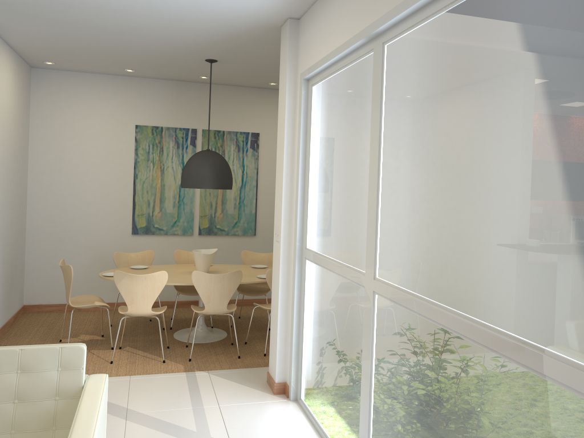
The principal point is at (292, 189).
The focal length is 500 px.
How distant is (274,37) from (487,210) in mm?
3431

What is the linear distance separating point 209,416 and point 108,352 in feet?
6.09

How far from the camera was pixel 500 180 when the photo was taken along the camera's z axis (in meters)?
1.87

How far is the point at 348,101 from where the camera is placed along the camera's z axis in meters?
3.34

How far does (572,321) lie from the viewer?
1.53 metres

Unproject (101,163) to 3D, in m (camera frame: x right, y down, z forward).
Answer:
(-2.57, -0.35, 6.81)

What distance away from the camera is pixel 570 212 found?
1.55 meters

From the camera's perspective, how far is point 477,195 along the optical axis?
1.99 m

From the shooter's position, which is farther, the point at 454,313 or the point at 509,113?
the point at 454,313

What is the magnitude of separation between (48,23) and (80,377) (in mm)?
3491

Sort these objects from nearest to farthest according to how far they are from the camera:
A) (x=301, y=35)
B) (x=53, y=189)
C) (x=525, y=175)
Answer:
1. (x=525, y=175)
2. (x=301, y=35)
3. (x=53, y=189)

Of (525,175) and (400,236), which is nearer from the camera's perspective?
(525,175)

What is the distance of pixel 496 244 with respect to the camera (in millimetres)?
1875

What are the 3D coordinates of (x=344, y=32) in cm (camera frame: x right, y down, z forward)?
(34, -102, 327)

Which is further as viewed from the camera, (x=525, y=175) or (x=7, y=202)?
(x=7, y=202)

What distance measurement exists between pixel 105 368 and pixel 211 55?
3.41 m

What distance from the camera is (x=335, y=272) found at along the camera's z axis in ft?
11.3

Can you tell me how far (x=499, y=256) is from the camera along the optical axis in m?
1.86

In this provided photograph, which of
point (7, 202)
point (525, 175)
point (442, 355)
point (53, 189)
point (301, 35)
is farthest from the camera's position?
point (53, 189)

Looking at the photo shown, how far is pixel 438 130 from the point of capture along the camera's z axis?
228 cm

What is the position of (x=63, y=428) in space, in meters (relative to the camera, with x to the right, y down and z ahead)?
(-1.11, 1.16, 2.44)

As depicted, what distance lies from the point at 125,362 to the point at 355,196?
314 cm

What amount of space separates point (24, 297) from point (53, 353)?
4706 millimetres
